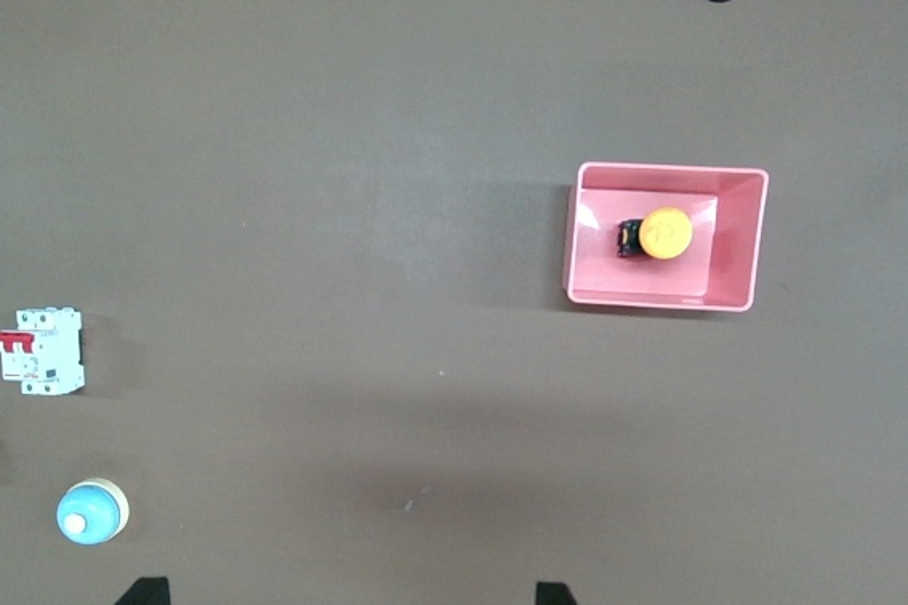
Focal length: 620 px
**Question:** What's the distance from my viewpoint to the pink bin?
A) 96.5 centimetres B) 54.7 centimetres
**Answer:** B

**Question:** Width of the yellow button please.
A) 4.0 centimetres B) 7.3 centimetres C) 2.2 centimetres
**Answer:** A

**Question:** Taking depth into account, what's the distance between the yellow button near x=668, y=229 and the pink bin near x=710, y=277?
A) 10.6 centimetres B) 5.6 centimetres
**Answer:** A

